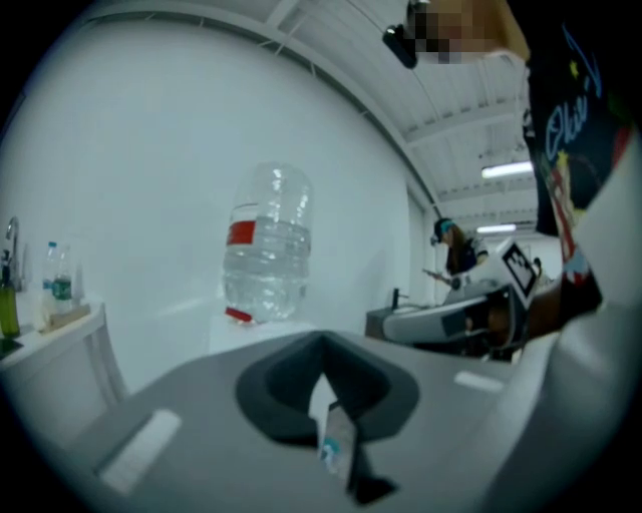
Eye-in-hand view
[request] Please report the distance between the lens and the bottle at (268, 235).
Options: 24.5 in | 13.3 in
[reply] 13.3 in
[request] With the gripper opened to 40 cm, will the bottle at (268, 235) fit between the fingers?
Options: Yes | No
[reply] Yes
